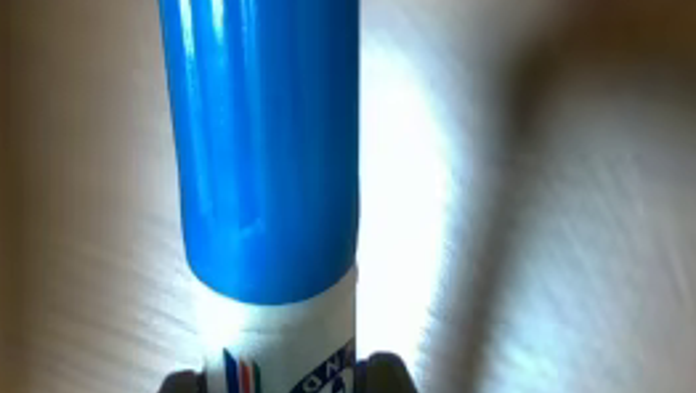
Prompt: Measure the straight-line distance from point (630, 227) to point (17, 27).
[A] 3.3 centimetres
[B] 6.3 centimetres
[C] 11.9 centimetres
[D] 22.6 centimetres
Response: [C] 11.9 centimetres

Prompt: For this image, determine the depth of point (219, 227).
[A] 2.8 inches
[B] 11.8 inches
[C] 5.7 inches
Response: [A] 2.8 inches

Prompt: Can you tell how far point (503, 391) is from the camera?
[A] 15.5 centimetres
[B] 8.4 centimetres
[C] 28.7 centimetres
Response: [A] 15.5 centimetres

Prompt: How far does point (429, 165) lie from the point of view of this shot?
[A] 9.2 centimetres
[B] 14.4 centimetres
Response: [B] 14.4 centimetres

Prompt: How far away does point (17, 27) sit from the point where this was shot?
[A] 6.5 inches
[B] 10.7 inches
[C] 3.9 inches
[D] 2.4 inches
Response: [A] 6.5 inches

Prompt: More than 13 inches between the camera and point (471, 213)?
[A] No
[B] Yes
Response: [A] No

